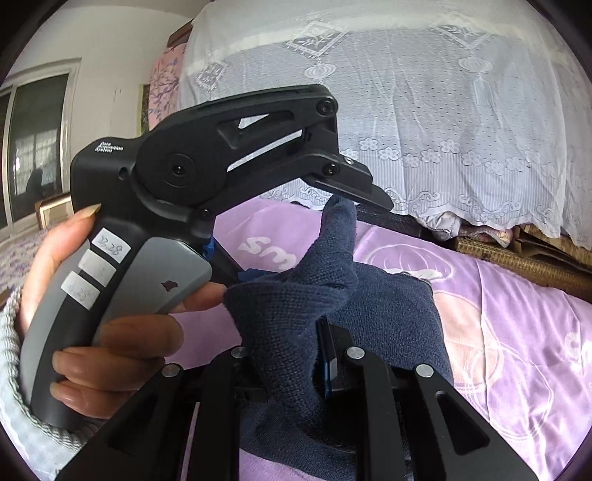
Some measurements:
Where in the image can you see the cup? I don't see the cup anywhere in the frame.
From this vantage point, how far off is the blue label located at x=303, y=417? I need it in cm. I don't see any blue label in this image.
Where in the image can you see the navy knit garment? x=292, y=307
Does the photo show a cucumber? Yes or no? no
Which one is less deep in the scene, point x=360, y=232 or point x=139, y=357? point x=139, y=357
